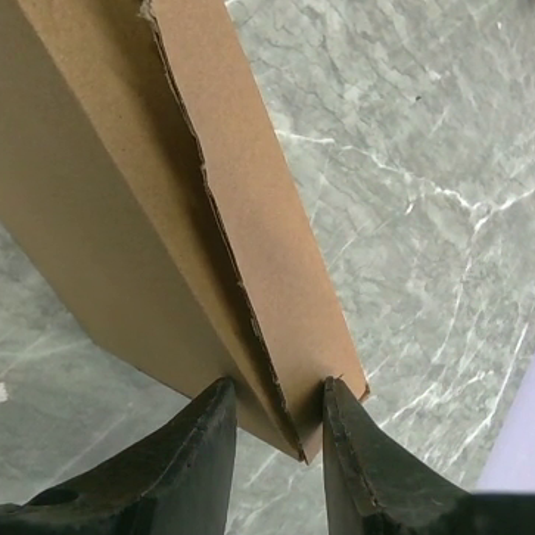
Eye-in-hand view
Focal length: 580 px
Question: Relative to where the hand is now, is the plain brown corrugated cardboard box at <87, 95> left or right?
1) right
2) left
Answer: 2) left

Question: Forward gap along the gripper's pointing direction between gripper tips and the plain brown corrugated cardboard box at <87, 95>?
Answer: 0.5 in

